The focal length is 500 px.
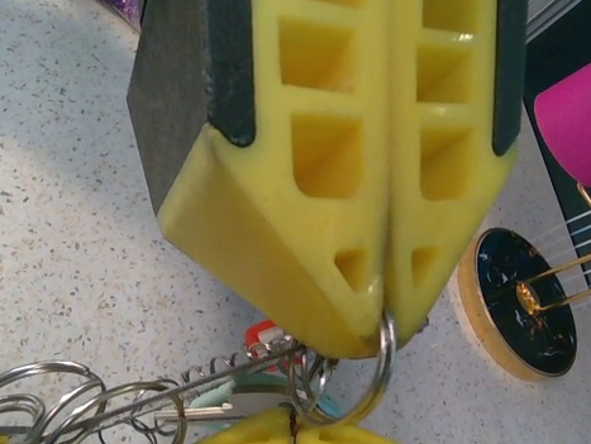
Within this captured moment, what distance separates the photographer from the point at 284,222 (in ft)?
0.20

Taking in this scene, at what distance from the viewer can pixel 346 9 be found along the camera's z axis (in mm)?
64

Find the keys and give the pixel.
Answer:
(211, 392)

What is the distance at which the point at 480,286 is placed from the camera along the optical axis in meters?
0.45

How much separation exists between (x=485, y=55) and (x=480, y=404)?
0.40 m

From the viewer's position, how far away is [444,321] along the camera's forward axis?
43.3cm

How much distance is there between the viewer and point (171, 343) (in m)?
0.29

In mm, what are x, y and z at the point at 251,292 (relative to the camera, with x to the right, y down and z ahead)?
(-7, 11, 74)

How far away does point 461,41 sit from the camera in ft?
0.24

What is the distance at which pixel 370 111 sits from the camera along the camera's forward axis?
0.07m

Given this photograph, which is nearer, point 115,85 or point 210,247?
point 210,247

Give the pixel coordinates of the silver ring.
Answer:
(387, 361)

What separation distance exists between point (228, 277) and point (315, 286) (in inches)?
0.64

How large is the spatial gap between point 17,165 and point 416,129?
0.916 ft

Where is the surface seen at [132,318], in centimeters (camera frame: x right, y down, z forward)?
(-9.4, 5.6, 28.1)

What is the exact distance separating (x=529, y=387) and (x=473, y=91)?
18.22 inches

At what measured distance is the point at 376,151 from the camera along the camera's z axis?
0.221 feet

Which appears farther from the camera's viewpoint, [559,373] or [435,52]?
[559,373]

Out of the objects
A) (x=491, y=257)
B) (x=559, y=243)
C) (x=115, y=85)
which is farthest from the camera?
(x=559, y=243)
